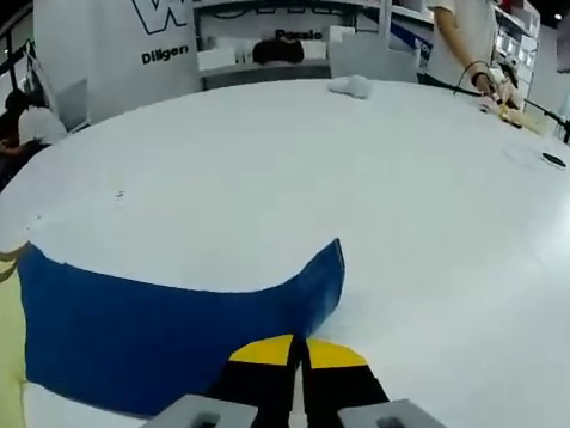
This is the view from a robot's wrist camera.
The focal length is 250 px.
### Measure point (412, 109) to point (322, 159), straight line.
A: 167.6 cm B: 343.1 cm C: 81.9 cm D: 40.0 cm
D

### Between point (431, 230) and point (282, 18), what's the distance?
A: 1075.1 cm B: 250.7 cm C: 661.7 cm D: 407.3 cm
B

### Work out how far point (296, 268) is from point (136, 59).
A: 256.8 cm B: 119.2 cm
A

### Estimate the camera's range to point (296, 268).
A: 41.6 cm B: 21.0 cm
B

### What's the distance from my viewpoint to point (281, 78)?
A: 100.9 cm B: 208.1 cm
B

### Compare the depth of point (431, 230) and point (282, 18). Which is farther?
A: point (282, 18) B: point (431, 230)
A

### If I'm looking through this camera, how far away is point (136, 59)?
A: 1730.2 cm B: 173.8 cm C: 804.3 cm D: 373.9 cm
B

